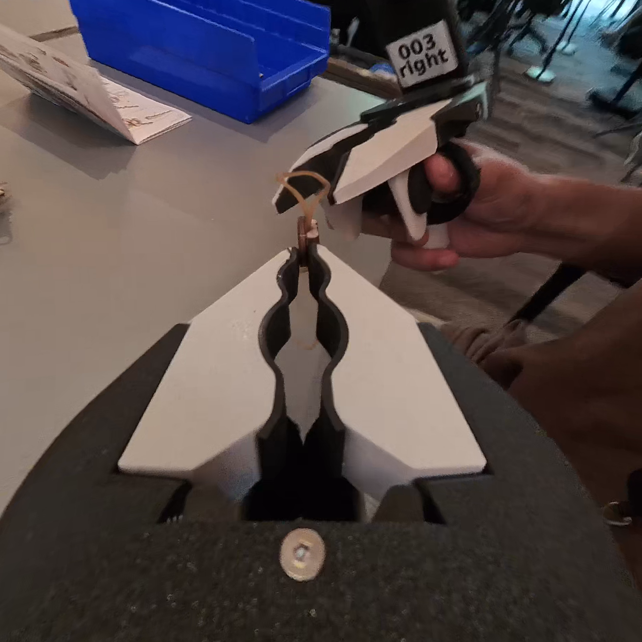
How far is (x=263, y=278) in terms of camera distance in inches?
4.47

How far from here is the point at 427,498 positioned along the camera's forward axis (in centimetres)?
6.3

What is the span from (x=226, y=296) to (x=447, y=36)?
0.224m

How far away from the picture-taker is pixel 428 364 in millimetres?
87

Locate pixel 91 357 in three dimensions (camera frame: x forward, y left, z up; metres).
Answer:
(0.245, 0.152, -0.023)

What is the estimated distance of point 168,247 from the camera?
1.035ft

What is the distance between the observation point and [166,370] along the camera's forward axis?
0.083 metres

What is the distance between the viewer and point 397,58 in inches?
9.32

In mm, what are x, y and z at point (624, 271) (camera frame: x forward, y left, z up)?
(292, -228, 39)

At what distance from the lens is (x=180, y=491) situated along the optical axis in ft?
0.205

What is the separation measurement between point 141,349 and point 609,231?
338 mm

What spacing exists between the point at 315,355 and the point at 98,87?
0.311 meters

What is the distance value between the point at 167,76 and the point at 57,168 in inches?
8.45

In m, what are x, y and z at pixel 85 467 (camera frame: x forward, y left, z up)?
(0.064, 0.040, -0.024)

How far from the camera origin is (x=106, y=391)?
0.078 metres

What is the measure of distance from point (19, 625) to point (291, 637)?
0.106 ft

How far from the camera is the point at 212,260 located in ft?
1.043
